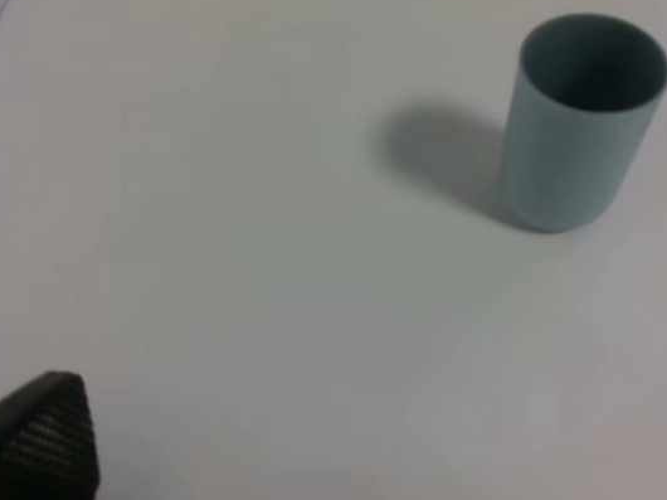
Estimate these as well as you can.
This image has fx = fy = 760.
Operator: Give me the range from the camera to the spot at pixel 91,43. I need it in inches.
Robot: approximately 20.6 inches
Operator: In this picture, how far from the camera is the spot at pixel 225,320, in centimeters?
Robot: approximately 39.2 centimeters
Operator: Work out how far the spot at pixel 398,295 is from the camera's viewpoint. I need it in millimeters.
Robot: approximately 396 millimeters
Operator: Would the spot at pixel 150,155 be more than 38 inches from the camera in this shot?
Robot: no
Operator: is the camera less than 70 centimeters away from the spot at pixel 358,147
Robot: yes
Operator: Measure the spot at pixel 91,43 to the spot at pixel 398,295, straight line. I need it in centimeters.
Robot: approximately 28.5 centimeters
